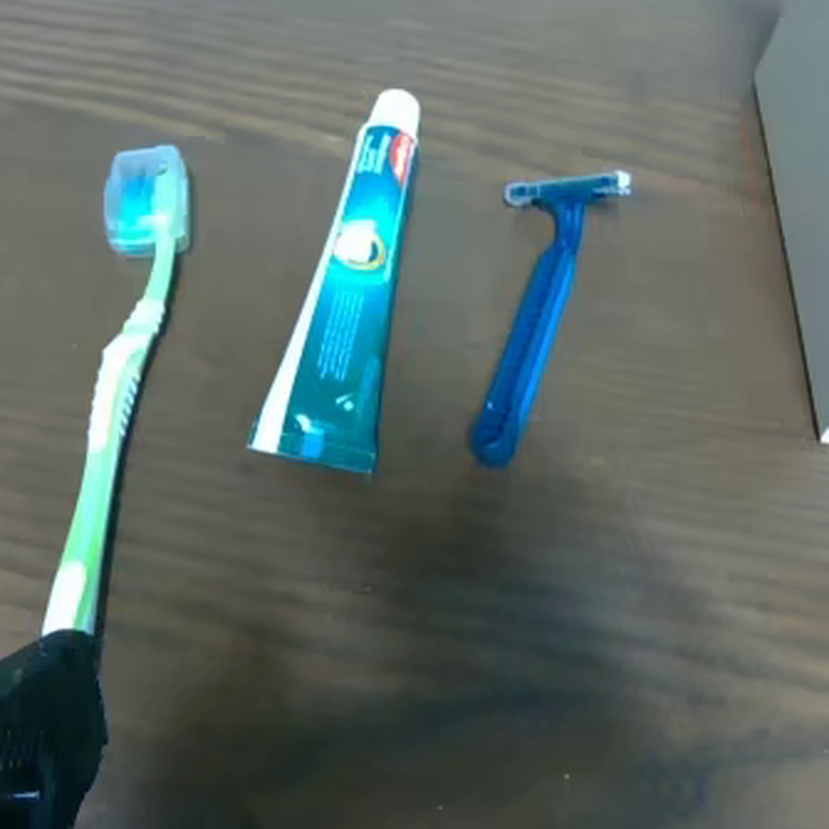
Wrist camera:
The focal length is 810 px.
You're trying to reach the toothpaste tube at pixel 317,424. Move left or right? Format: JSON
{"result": "left"}
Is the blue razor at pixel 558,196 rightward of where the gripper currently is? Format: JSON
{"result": true}
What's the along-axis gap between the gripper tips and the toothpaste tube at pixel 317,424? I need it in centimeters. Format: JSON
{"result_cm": 12.1}
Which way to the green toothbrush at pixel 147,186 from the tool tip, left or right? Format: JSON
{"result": "left"}
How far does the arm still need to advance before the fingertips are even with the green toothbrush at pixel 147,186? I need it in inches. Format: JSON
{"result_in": 7.4}
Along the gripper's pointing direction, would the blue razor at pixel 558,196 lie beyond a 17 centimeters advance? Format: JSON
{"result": true}
